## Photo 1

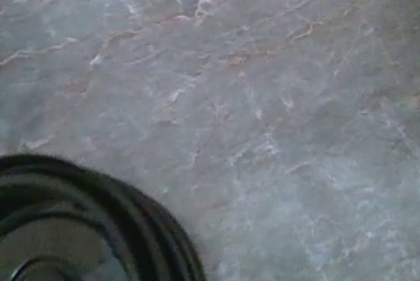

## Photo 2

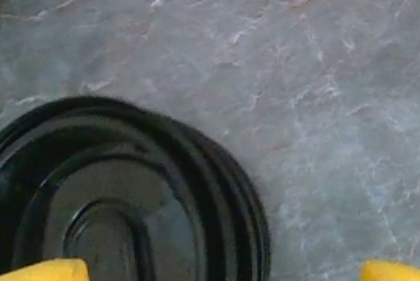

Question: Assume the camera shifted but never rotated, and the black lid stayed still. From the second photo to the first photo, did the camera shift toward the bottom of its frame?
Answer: no

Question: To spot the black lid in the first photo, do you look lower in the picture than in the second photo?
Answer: yes

